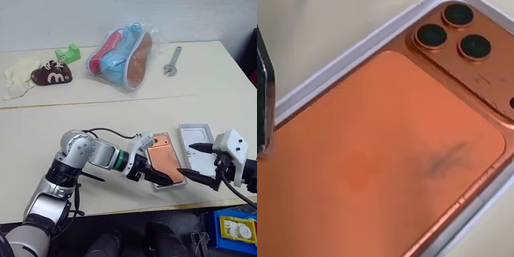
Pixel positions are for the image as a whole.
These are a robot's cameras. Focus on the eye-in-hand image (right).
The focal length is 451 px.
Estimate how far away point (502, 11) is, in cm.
22.6
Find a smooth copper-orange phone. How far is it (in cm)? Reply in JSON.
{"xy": [367, 188], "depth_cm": 16.6}
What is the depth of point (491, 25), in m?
0.212
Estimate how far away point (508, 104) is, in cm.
18.8
